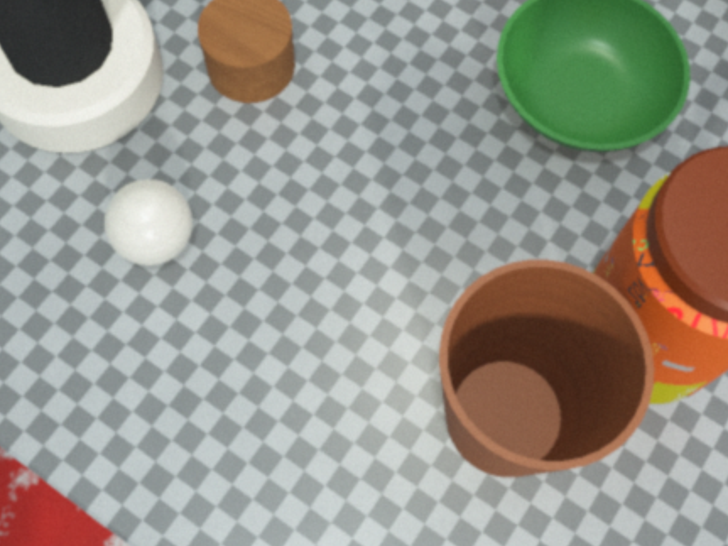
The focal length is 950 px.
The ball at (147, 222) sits 42.6 centimetres from the camera.
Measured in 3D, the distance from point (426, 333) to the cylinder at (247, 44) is 16.5 centimetres.
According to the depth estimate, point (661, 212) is 33.3 centimetres from the camera.
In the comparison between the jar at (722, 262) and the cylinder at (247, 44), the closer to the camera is the jar.
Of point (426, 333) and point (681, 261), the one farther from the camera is point (426, 333).
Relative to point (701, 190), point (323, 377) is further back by 10.6 centimetres.
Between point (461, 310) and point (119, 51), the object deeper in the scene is point (119, 51).
